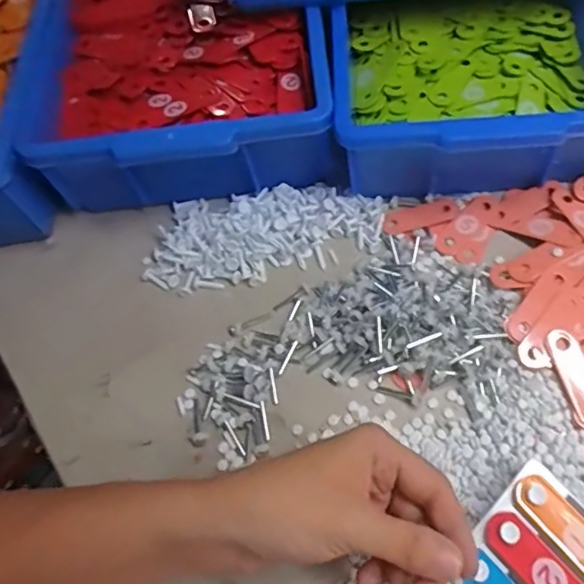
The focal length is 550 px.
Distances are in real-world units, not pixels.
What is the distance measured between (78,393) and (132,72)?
26.6cm

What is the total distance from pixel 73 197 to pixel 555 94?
429 millimetres

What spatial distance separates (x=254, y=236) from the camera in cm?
46.2

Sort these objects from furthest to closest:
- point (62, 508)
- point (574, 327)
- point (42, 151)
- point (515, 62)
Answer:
point (515, 62), point (42, 151), point (574, 327), point (62, 508)

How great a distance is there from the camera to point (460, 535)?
29.2 centimetres

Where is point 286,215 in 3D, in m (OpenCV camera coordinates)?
(-0.003, -0.066, 0.466)

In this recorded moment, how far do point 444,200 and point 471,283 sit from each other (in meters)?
0.08

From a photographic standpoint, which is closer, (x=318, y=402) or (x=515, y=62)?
(x=318, y=402)

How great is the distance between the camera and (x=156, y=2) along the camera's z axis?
503 mm

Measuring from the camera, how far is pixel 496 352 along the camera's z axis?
1.283 ft

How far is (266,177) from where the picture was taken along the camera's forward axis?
471mm

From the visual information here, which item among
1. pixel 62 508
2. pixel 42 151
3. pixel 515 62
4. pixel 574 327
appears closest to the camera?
pixel 62 508

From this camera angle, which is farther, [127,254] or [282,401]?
[127,254]

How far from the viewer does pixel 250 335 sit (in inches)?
17.25

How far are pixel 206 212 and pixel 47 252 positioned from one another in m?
0.14

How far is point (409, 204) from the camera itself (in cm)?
46.7

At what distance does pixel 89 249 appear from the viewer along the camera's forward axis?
496 mm

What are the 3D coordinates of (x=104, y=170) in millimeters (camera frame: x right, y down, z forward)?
(-141, -95, 437)

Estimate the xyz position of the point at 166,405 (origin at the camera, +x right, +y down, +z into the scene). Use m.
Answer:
(-0.088, 0.080, 0.426)

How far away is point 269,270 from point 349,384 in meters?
0.12

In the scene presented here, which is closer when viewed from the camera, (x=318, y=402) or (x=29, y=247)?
(x=318, y=402)

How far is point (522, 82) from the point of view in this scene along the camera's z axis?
0.47 metres

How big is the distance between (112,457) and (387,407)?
7.65 inches
